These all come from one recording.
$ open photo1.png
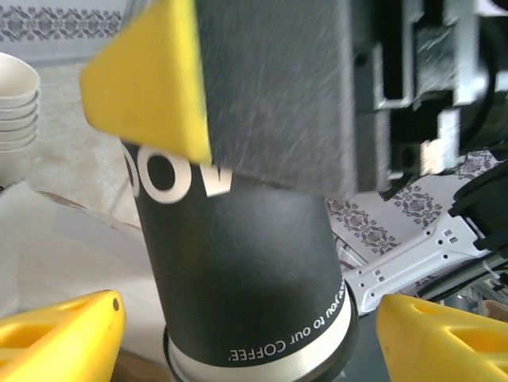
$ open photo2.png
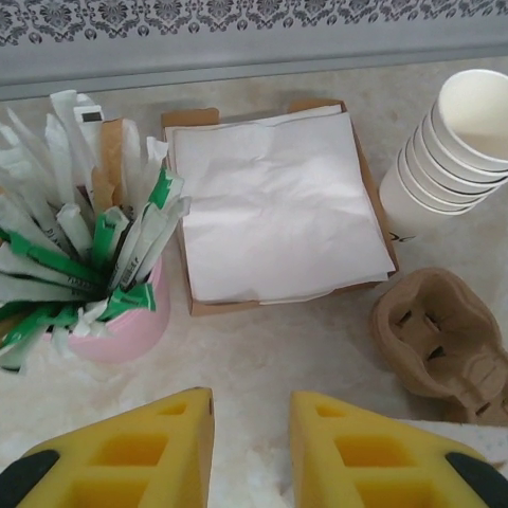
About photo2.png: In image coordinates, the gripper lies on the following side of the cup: left.
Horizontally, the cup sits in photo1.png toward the left.
